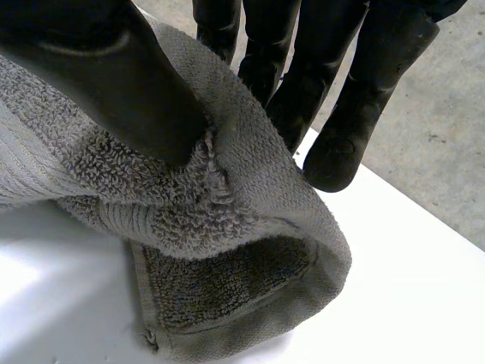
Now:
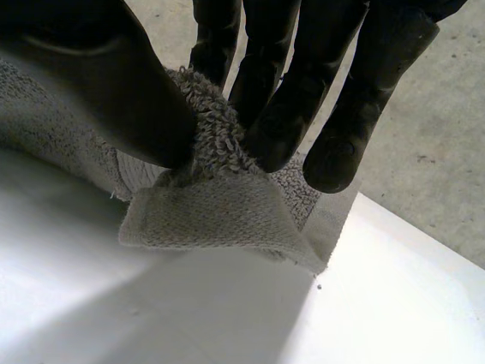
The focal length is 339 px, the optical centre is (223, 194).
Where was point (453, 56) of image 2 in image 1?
[479, 33]
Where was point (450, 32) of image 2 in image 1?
[479, 7]
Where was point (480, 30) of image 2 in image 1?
out of view
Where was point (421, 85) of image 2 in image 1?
[441, 62]
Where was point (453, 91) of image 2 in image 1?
[474, 70]
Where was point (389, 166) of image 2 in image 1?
[399, 144]
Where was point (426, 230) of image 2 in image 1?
[428, 208]
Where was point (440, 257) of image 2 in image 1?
[440, 236]
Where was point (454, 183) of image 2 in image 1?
[462, 164]
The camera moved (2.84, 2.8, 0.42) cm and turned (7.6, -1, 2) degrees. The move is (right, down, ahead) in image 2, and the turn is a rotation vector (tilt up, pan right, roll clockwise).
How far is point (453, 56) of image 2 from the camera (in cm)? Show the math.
In image 1: (479, 33)
Lens distortion: small
With the camera's turn undone = (479, 33) rotated by (-7.6, 1, -2) degrees = (470, 75)
Disparity in y = 75 - 56 = 19 px
Pixels from centre = 75 - 194 = -119 px
Depth = (focal length × move down - pixels from centre × move ahead) / disparity = (339 × 2.8 - (-119) × 0.42) / 19 = (949.2 - (-49.98)) / 19 = 999.18 / 19 = 52.6 cm
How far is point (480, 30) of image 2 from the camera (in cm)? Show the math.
In image 1: out of view, so can't triangulate
Depth by eye ≈ 50.9 cm
